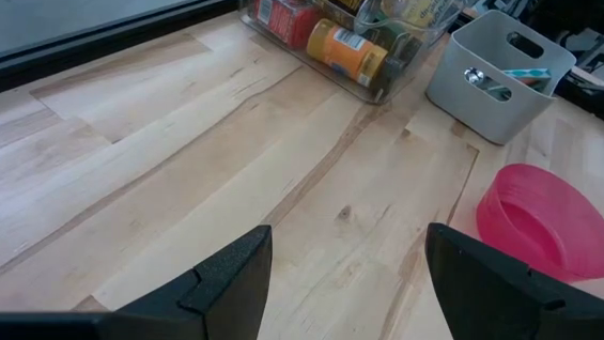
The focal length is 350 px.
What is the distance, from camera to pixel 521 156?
418 millimetres

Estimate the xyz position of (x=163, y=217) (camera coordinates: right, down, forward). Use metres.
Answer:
(-0.099, 0.034, 0.253)

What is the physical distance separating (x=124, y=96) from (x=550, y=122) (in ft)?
1.819

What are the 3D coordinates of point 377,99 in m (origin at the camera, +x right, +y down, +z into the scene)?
(0.089, -0.081, 0.401)

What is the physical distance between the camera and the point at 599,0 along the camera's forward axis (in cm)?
48.0

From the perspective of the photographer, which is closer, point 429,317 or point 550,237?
point 429,317

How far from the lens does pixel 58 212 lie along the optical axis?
23.8 centimetres

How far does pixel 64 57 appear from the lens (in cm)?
31.8

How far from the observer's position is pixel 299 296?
0.784 feet

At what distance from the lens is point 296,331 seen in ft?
0.731

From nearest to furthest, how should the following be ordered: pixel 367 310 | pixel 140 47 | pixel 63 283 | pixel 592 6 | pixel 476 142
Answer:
pixel 63 283 → pixel 367 310 → pixel 140 47 → pixel 476 142 → pixel 592 6

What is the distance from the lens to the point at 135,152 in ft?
0.932

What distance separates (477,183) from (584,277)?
0.417ft

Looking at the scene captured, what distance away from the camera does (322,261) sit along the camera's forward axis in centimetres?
26.0

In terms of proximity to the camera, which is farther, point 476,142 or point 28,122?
point 476,142

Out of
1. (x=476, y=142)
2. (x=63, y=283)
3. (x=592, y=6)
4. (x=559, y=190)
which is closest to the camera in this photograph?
(x=63, y=283)

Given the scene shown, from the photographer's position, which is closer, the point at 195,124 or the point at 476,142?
the point at 195,124

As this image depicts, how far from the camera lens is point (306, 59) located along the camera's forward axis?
1.383 feet

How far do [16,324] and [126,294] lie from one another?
203mm

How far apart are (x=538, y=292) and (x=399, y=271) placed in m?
0.220

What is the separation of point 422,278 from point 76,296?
9.40 inches

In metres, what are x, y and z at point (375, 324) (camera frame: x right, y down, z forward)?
(0.052, 0.109, 0.238)

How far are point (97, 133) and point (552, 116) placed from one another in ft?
1.950
